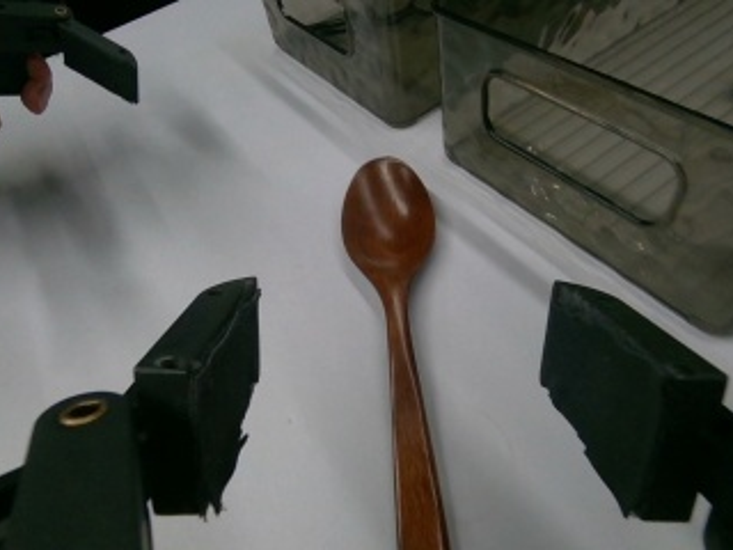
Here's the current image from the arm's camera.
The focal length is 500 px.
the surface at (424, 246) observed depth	21 centimeters.
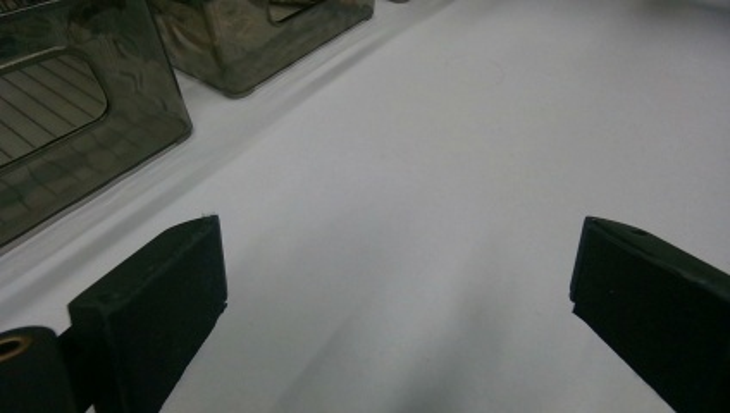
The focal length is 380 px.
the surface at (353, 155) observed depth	20 centimeters.
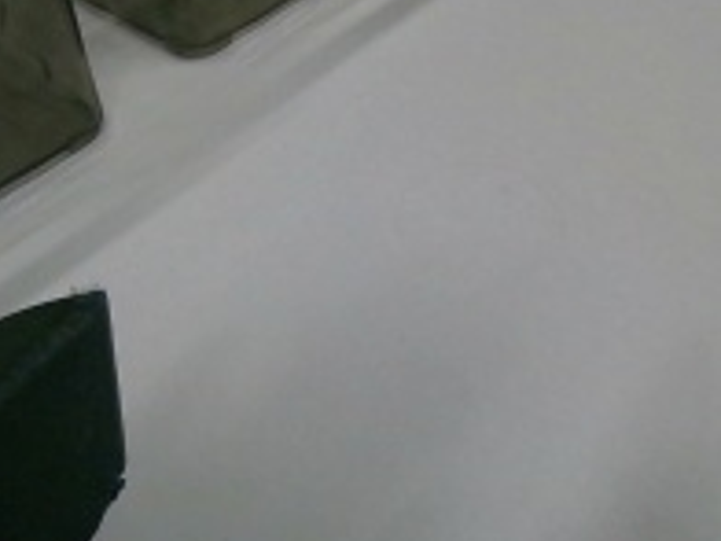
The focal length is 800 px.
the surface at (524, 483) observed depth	15 centimeters.
